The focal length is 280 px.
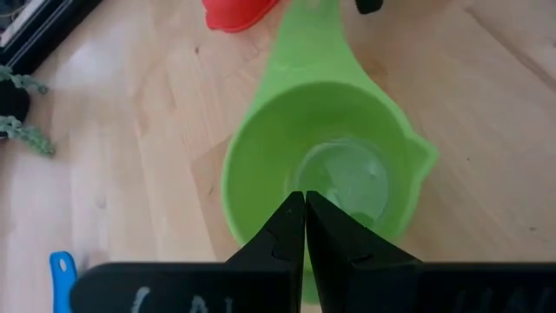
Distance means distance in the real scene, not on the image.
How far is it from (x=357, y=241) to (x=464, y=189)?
8.2 centimetres

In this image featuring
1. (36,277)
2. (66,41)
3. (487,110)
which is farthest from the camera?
(66,41)

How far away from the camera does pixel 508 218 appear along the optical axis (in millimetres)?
110

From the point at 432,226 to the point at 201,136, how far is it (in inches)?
6.09

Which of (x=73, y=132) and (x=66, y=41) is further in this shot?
(x=66, y=41)

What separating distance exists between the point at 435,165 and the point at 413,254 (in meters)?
0.041

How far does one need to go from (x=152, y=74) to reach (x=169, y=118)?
0.060 m

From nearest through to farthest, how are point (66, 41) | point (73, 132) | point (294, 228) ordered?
point (294, 228), point (73, 132), point (66, 41)

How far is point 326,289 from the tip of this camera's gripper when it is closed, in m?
0.037

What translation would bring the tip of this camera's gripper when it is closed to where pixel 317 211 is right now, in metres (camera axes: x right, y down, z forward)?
(0.001, -0.003, -0.024)

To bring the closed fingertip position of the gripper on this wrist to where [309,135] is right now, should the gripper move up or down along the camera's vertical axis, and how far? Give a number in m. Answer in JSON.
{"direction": "up", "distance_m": 0.031}

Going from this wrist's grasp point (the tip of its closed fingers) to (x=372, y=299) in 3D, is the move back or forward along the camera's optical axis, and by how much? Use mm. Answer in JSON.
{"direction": "back", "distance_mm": 62}

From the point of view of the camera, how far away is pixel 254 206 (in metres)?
0.129

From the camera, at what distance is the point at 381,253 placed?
0.061 metres

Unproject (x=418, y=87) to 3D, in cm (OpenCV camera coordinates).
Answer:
(6.9, -3.6, 14.1)

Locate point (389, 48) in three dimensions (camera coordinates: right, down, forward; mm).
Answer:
(60, -61, 154)

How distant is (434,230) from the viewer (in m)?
0.121

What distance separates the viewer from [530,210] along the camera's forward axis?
0.108 m

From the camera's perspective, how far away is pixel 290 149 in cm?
14.4

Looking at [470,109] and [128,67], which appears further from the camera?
[128,67]

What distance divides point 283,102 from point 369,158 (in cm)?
5.0

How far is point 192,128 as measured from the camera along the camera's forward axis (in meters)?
0.209

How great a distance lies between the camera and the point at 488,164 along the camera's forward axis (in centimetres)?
11.8

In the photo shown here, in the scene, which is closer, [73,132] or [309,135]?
[309,135]

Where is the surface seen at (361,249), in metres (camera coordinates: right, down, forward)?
(0.018, 0.020, 0.062)

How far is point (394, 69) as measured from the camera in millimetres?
149

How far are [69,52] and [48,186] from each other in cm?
17.7
